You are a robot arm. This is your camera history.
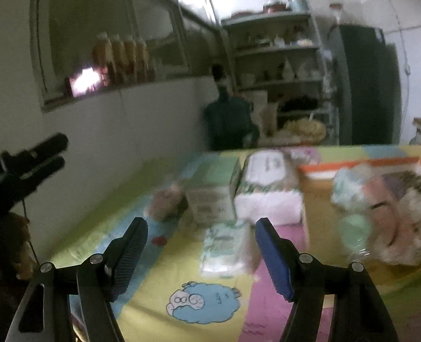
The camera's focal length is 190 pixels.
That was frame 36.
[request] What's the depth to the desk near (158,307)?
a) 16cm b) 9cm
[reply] a)
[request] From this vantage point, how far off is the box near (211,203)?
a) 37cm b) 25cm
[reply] b)
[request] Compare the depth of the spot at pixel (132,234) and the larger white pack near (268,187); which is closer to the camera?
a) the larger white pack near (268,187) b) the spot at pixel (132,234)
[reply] b)
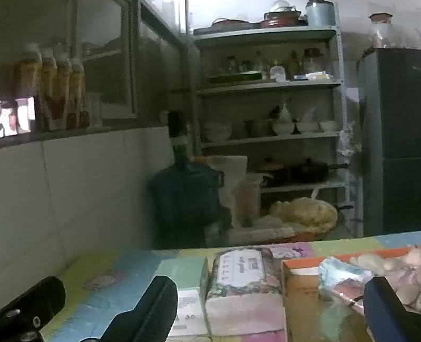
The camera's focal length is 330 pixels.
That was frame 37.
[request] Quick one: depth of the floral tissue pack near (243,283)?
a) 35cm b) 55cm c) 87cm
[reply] a)
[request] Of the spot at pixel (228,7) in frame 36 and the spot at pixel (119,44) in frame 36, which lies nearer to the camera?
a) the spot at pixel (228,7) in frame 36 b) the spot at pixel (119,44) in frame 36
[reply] b)
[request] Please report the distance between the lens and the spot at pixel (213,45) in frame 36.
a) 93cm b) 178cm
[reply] b)
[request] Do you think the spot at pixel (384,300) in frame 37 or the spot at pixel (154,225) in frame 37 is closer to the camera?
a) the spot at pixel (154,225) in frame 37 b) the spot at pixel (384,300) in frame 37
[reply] b)
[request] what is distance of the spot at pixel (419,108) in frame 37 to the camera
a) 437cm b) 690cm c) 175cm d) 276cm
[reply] c)
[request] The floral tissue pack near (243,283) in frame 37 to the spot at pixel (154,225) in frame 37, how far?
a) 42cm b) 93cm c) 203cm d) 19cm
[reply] b)
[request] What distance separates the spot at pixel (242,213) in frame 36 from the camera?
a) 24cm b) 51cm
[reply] a)
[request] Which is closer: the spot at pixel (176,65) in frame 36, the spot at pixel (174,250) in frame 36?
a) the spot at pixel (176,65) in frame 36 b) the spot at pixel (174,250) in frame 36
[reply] b)
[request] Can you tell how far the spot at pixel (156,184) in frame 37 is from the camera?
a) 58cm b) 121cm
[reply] b)
